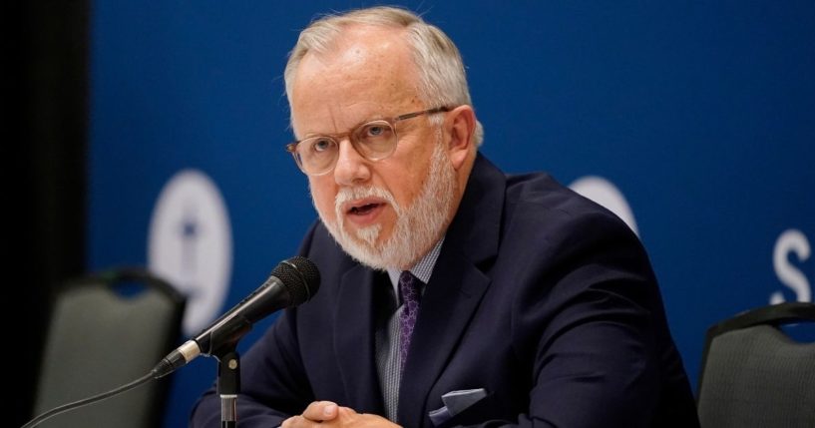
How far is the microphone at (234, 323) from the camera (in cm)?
407.0
